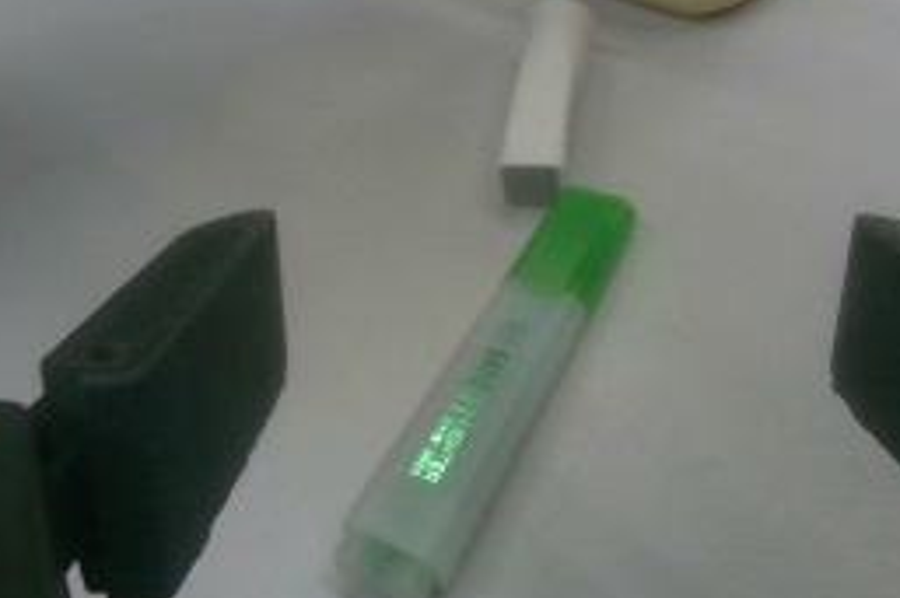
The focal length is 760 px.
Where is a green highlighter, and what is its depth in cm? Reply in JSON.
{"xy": [421, 508], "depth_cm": 15.4}
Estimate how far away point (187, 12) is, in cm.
36.3
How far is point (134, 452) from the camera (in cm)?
6.4
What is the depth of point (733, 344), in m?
0.194
